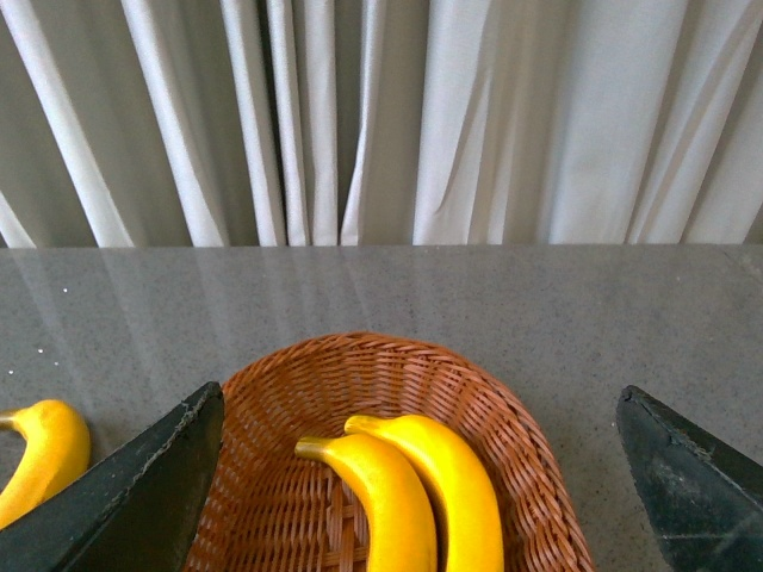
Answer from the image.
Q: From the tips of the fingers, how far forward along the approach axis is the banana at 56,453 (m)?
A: The fingertips would draw level with the banana at 56,453 after a forward move of 0.148 m.
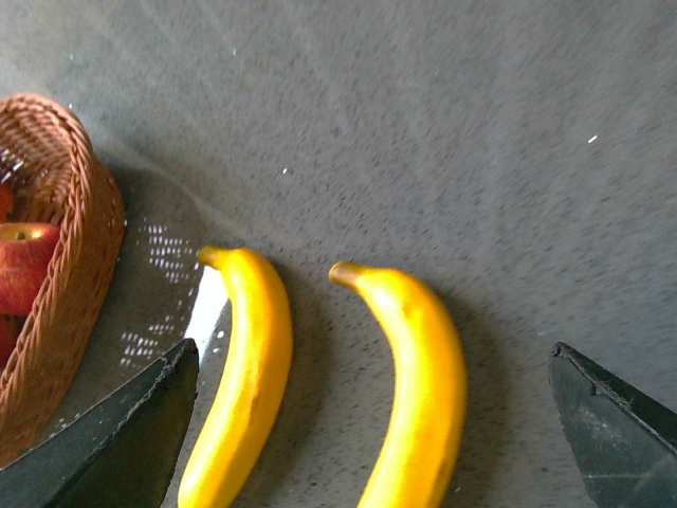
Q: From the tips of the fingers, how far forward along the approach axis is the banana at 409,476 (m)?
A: The fingertips would draw level with the banana at 409,476 after a forward move of 0.051 m.
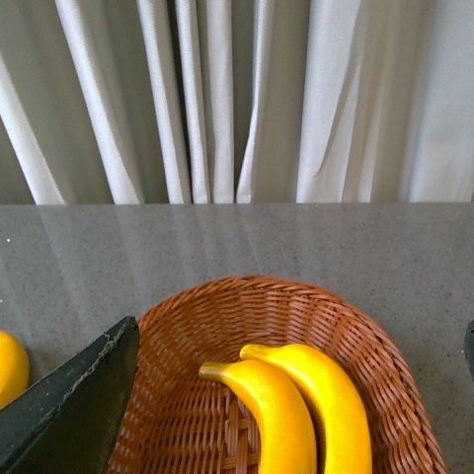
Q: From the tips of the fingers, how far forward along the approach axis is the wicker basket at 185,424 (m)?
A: The fingertips would draw level with the wicker basket at 185,424 after a forward move of 0.117 m.
